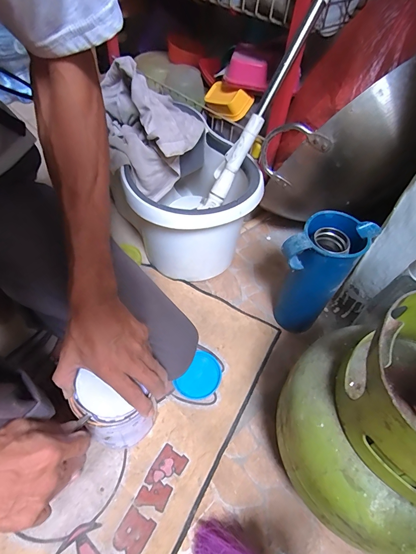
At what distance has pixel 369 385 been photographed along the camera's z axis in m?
0.274

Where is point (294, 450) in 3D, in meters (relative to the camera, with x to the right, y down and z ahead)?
(0.101, 0.202, 0.365)

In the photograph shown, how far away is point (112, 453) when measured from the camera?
454 mm

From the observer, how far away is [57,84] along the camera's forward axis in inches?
11.61

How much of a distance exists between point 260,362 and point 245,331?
6.4 cm

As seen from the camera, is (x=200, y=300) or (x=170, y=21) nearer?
(x=200, y=300)

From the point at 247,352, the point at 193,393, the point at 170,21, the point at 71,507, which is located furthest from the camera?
the point at 170,21

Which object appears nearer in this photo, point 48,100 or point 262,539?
point 48,100

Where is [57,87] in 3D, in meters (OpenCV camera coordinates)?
(-0.142, -0.179, 0.296)

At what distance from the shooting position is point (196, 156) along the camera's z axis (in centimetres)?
70.9

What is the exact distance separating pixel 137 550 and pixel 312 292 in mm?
424

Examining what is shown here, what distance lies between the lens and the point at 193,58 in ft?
2.979

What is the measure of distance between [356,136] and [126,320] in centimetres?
42.8

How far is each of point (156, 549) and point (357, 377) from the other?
1.064 feet

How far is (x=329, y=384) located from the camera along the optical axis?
362 millimetres

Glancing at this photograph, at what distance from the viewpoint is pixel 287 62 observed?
21.27 inches

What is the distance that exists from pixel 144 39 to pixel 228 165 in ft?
2.339

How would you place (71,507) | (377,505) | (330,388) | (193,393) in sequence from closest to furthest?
1. (377,505)
2. (330,388)
3. (71,507)
4. (193,393)

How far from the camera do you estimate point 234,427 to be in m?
0.490

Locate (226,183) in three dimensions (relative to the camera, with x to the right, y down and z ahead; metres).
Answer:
(0.035, -0.180, 0.602)

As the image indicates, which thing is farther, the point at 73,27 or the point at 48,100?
the point at 48,100

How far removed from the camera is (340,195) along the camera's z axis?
1.946 feet

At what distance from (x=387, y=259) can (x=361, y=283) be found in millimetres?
71
